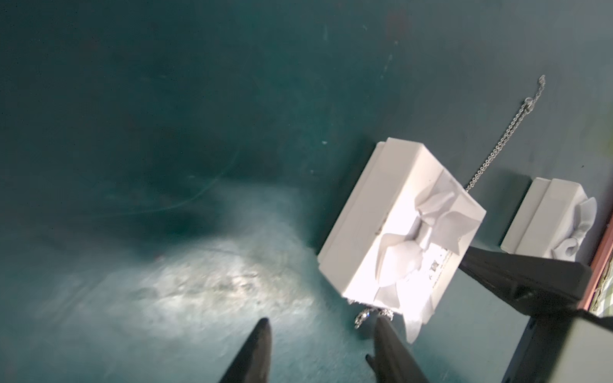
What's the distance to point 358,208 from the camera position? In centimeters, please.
13.0 cm
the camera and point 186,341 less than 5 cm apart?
no
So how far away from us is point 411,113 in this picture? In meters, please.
0.148 m
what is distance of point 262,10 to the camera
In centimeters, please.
10.3 cm
